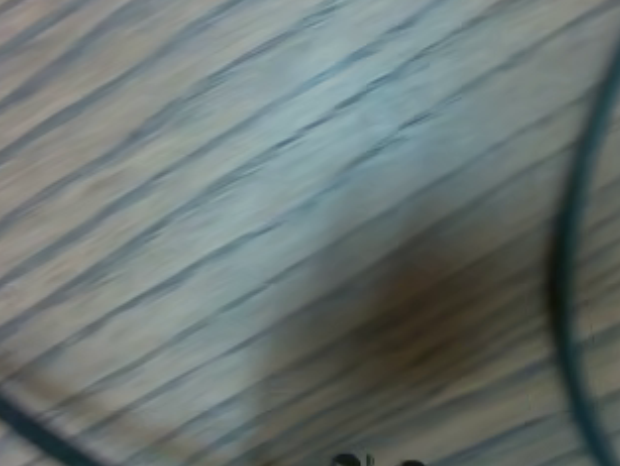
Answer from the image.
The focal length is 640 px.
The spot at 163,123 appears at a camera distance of 13.5 centimeters.
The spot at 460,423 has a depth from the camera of 12.5 centimeters.
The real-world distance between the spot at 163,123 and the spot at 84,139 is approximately 1.7 centimeters.
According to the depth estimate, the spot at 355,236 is 12.8 centimeters from the camera.
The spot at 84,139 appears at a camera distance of 13.7 centimeters.
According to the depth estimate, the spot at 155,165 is 13.5 centimeters from the camera.
